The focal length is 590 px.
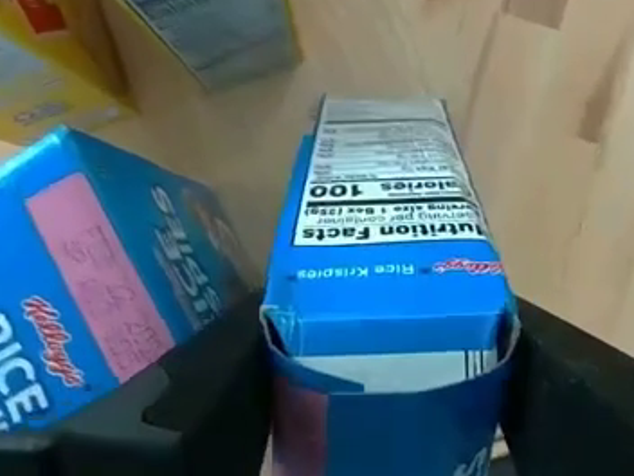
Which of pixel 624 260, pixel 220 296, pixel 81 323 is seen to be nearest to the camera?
pixel 81 323

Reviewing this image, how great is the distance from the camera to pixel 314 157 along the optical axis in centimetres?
13.1

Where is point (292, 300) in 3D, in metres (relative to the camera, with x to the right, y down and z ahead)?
(-0.003, 0.009, 0.086)

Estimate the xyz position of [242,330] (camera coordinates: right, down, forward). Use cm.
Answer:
(-1.1, 1.3, 8.5)

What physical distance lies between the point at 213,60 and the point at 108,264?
106mm

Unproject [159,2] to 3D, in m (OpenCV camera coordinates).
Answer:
(-0.038, -0.057, 0.139)

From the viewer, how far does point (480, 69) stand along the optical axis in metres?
0.372

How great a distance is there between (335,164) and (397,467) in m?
0.065

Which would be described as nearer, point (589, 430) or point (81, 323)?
point (589, 430)

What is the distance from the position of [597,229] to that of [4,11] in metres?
0.348

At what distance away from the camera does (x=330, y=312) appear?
0.274 ft

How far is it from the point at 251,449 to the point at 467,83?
1.096 ft

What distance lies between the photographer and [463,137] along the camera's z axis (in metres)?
0.373

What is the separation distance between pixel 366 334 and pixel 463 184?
48 mm

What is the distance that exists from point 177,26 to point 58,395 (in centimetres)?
10.0

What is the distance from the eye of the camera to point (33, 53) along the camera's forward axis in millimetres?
147

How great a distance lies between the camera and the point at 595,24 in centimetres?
37.0

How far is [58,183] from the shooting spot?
0.105 meters

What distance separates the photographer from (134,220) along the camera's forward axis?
11.5cm

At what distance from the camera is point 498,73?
37.2 cm

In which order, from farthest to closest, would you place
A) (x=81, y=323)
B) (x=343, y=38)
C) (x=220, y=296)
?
1. (x=343, y=38)
2. (x=220, y=296)
3. (x=81, y=323)

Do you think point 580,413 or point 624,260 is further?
point 624,260

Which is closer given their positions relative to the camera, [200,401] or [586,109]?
[200,401]
